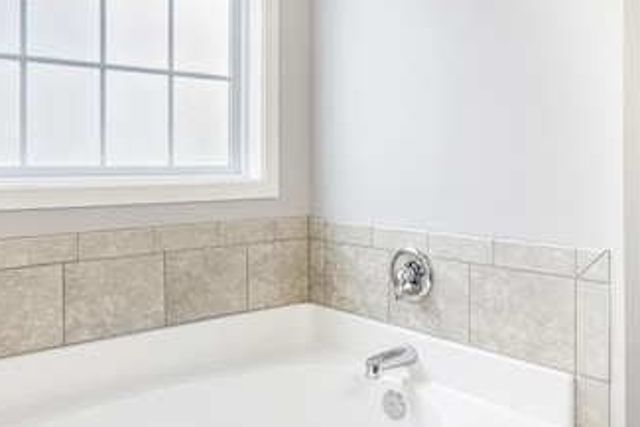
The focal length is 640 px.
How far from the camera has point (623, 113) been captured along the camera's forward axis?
1.55m

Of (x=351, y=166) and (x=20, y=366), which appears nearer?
(x=20, y=366)

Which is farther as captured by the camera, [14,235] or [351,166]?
[351,166]

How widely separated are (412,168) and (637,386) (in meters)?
0.88

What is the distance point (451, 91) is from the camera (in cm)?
193

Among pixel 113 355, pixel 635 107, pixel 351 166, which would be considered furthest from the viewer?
pixel 351 166

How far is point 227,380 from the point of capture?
78.2 inches

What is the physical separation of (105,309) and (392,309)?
913 millimetres

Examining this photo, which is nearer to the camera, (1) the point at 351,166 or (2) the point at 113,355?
(2) the point at 113,355

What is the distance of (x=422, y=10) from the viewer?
201 centimetres

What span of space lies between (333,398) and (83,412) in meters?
0.76

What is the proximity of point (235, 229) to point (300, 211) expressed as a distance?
31 cm

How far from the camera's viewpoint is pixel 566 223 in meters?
1.67

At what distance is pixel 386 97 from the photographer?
2.13m

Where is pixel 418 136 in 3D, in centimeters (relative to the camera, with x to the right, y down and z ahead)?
(31, -24, 203)

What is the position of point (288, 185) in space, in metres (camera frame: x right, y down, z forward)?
(-0.12, -0.10, 2.39)

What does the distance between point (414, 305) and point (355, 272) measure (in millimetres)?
289

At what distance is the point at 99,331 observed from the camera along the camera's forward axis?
1902 millimetres

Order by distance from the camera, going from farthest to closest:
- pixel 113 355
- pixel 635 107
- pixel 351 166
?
pixel 351 166 > pixel 113 355 > pixel 635 107

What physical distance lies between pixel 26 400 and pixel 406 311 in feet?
3.81

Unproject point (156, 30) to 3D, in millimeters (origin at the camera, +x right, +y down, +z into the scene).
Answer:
(-554, -616, 2193)

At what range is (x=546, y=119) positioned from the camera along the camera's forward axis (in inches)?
66.9

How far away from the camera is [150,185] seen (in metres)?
2.00
